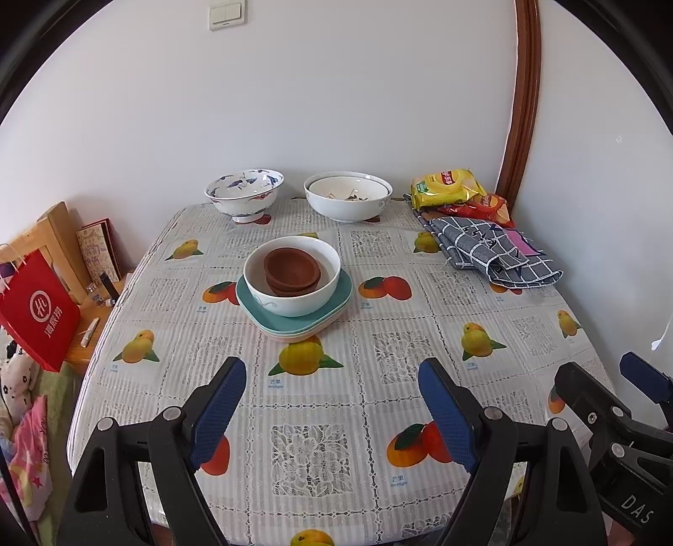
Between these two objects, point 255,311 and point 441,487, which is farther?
point 255,311

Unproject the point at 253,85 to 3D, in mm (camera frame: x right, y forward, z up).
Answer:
(-185, 444, 487)

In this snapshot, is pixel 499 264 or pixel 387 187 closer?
pixel 499 264

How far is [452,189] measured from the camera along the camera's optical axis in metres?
0.528

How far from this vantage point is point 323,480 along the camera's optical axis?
0.662 ft

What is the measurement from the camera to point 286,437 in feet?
0.764

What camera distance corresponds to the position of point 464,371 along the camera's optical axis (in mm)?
289

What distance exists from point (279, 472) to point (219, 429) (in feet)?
0.576

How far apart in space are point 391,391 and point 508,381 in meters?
0.169

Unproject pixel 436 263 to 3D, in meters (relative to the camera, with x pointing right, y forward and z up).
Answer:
(0.192, 0.448, 0.053)

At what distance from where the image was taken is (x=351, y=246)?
1.561 ft

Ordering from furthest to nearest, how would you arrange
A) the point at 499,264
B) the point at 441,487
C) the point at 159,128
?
the point at 159,128 > the point at 499,264 > the point at 441,487

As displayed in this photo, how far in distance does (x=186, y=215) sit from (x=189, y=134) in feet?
0.719

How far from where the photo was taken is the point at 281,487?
19.4 cm

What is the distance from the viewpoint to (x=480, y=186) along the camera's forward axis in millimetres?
502

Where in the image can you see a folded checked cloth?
(492,251)

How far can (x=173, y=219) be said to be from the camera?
1.848ft

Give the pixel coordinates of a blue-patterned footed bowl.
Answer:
(244, 193)

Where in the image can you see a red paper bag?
[38,311]

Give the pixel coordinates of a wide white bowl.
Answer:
(348,201)

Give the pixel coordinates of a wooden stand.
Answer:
[55,234]

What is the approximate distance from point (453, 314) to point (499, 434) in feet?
1.076
